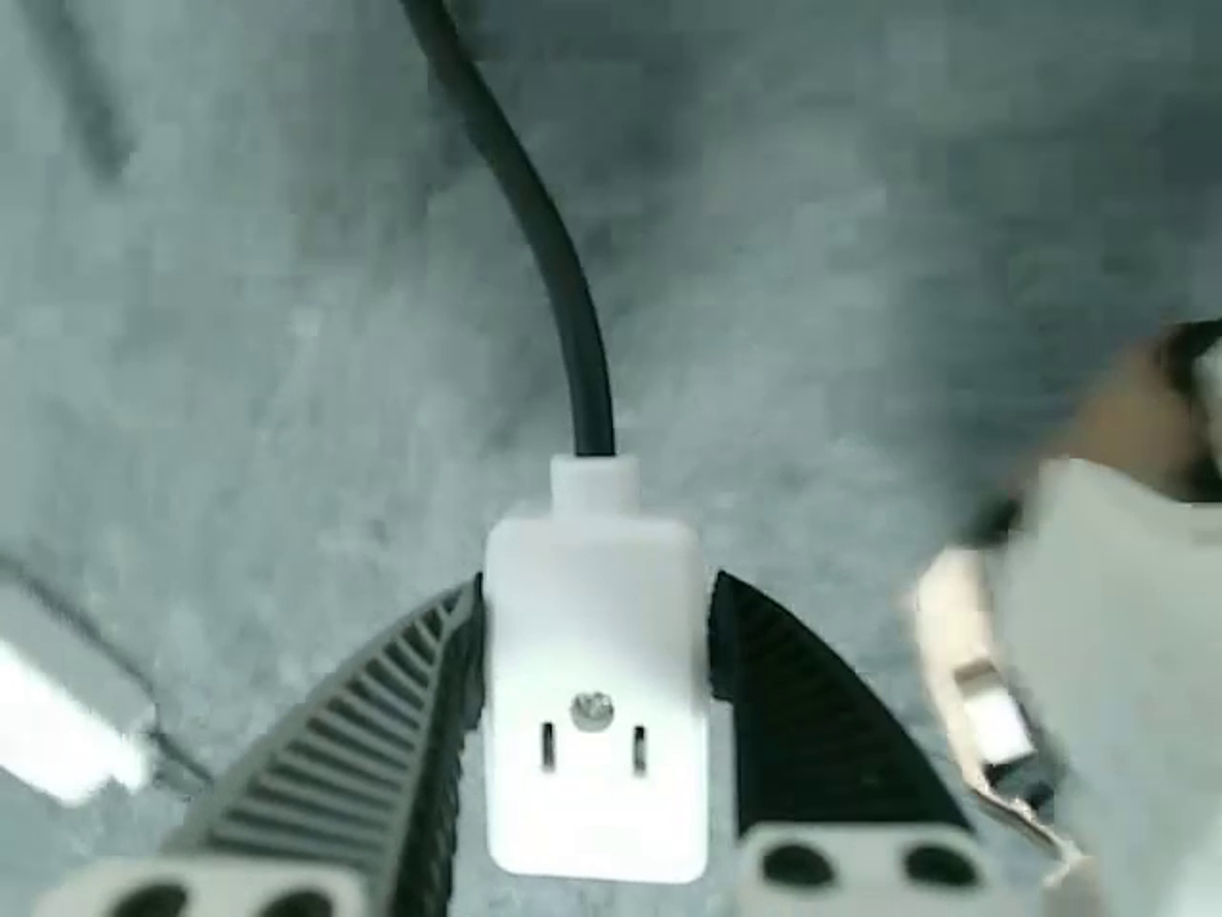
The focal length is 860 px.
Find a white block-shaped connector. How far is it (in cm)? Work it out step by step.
Pixel: (596, 591)
Opposite edges: (595, 459), (595, 877)
Size in pixels = 877 - 459 = 418 px
True size ~ 5.9 cm
Depth = focal length * true size / size in pixels = 860 * 5.9 / 418 = 12.1 cm
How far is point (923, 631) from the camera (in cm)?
20.2
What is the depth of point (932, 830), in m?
0.079
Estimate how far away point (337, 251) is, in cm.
17.4
